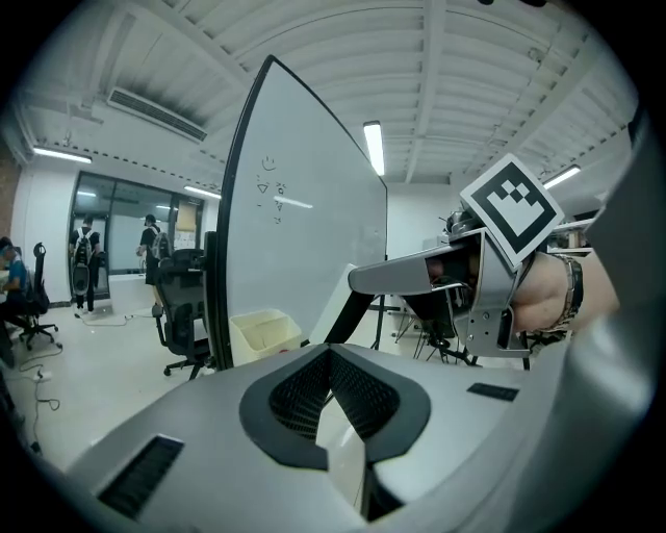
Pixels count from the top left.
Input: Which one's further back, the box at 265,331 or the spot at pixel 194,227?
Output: the spot at pixel 194,227
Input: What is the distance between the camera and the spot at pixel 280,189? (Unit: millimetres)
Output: 359 millimetres
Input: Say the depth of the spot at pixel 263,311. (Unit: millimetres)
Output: 340 millimetres
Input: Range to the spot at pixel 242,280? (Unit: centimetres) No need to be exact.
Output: 30 centimetres
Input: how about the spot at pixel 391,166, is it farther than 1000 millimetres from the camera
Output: yes
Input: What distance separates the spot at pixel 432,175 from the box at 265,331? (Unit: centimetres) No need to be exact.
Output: 401 centimetres
